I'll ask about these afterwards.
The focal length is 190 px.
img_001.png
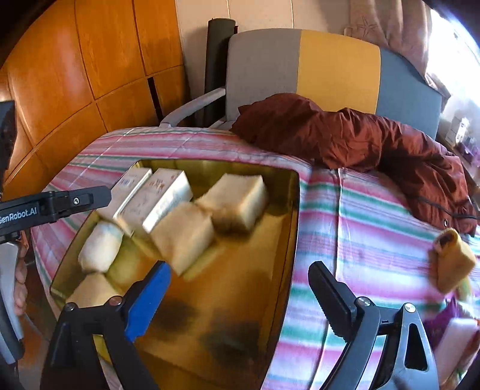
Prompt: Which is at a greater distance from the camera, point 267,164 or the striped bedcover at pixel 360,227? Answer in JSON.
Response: {"estimate": "point 267,164"}

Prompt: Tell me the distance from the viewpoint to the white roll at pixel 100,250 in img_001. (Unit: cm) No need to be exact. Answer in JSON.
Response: {"estimate_cm": 19}

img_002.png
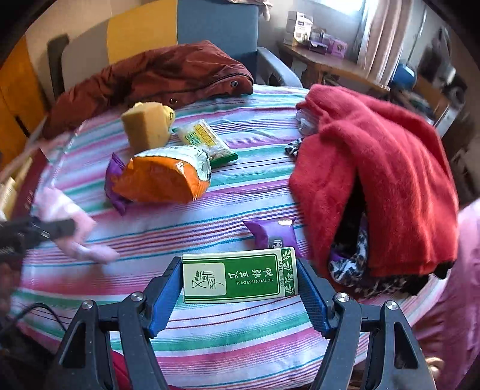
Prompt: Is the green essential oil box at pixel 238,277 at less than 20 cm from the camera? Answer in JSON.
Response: {"estimate": true}

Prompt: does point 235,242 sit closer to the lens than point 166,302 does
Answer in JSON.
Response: {"estimate": false}

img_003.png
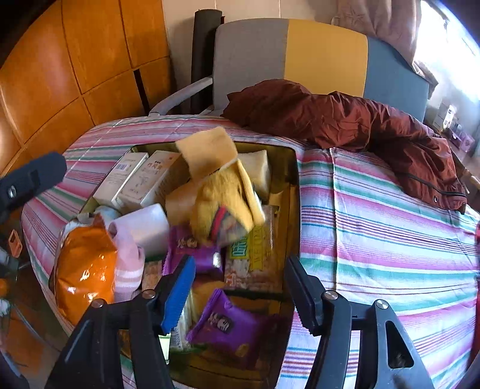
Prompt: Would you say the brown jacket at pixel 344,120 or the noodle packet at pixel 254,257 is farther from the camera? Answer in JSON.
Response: {"estimate": "brown jacket"}

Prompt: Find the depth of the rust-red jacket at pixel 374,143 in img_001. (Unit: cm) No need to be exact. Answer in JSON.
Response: {"estimate_cm": 25}

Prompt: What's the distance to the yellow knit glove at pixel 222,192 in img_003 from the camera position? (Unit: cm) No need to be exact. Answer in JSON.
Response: {"estimate_cm": 16}

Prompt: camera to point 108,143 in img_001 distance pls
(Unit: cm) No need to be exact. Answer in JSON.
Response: {"estimate_cm": 53}

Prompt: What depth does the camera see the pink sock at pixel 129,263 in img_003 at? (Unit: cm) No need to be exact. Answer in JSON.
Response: {"estimate_cm": 15}

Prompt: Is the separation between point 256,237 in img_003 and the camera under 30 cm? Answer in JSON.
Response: {"estimate": true}

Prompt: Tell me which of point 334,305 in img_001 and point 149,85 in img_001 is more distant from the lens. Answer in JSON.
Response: {"estimate": "point 149,85 in img_001"}

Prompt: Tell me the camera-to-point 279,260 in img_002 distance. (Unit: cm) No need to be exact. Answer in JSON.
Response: {"estimate_cm": 11}

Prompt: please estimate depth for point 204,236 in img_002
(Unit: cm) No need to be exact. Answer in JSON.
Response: {"estimate_cm": 20}

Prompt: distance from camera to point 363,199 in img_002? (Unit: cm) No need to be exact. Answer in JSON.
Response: {"estimate_cm": 16}

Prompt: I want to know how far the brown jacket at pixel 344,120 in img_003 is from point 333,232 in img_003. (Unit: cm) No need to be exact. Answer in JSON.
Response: {"estimate_cm": 20}

